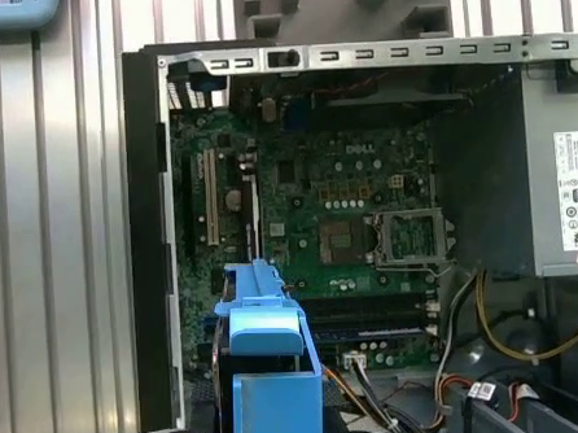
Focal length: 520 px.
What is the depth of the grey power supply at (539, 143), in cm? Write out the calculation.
Actual span ≈ 13.8 cm
Opposite edges: (535, 64), (547, 275)
Span in the image = sqrt((547 - 535)^2 + (275 - 64)^2) = 211 px
Depth = focal length * actual span / span in the image = 520 * 13.8 / 211 = 34.0 cm
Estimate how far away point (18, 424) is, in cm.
48.4
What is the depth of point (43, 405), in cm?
48.4
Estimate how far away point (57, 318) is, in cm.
48.6
